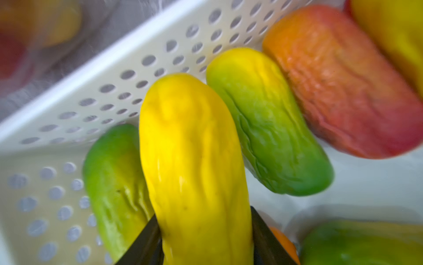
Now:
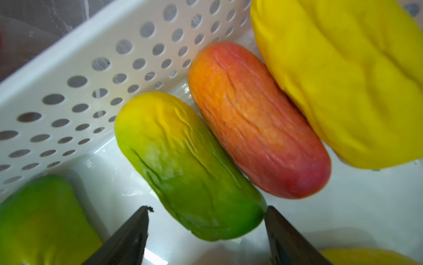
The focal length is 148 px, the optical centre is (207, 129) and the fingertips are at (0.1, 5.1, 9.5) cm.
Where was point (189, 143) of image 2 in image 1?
[284, 98]
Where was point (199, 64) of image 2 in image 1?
[293, 25]
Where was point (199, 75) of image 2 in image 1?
[294, 35]
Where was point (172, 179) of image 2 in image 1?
[263, 126]
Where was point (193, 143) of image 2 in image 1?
[287, 98]
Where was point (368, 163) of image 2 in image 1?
out of view
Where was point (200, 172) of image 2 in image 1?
[290, 127]
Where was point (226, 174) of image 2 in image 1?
[310, 136]
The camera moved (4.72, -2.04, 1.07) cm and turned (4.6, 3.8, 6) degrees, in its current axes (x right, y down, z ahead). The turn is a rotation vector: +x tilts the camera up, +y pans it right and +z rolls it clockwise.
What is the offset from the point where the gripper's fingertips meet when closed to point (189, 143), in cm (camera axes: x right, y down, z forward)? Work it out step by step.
In image 1: (284, 98)
Lens distortion: small
With the camera's turn undone = (284, 98) rotated by (-4.6, -3.8, -6) degrees = (268, 104)
Shift in x = 268 - 189 = 79 px
Pixels from centre = 268 - 207 = 61 px
Depth = (focal length × move right - pixels from centre × move ahead) / shift = (148 × 4.72 - 61 × 1.07) / 79 = (698.56 - 65.27) / 79 = 633.29 / 79 = 8.0 cm
Right of the camera = (x - centre x) × depth / focal length = (189 - 207) × 8.0 / 148 = -1.0 cm
Down from the camera = (y - centre y) × depth / focal length = (143 - 129) × 8.0 / 148 = 0.8 cm
Offset = (right, down, depth) - fingertips = (-1.0, 0.8, 8.0) - (0.1, 5.1, 9.5) = (-1.1, -4.3, -1.5) cm
Would the fingertips close on that exact spot? no
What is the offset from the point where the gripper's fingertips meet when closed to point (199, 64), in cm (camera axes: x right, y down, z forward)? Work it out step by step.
In image 1: (293, 25)
Lens distortion: small
With the camera's turn undone = (293, 25) rotated by (-4.6, -3.8, -6) degrees = (267, 38)
Shift in x = 267 - 199 = 68 px
Pixels from centre = 267 - 207 = 60 px
Depth = (focal length × move right - pixels from centre × move ahead) / shift = (148 × 4.72 - 60 × 1.07) / 68 = (698.56 - 64.2) / 68 = 634.36 / 68 = 9.3 cm
Right of the camera ≈ -0.5 cm
Down from the camera ≈ -3.8 cm
Offset = (right, down, depth) - fingertips = (-0.5, -3.8, 9.3) - (0.1, 5.1, 9.5) = (-0.6, -8.9, -0.2) cm
Would the fingertips close on that exact spot? no
